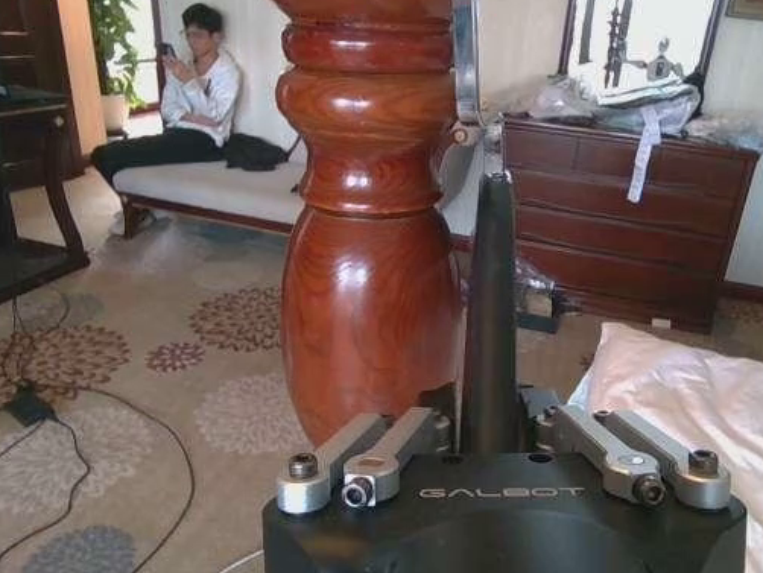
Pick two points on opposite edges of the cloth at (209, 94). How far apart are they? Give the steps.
Real size ≈ 40.8 cm
Edge pixels: (166, 86), (234, 100)
Size in the image = √((234 − 166)² + (100 − 86)²) = 69 px
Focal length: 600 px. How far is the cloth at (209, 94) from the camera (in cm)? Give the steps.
Depth = focal length × real size / size in the image = 600 × 40.8 / 69 = 354.8 cm
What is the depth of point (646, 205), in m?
2.749
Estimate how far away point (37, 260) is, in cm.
279.4
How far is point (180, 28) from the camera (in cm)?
355.4
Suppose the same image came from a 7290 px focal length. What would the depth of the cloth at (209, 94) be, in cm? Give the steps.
Depth = focal length × real size / size in the image = 7290 × 40.8 / 69 = 4310.6 cm
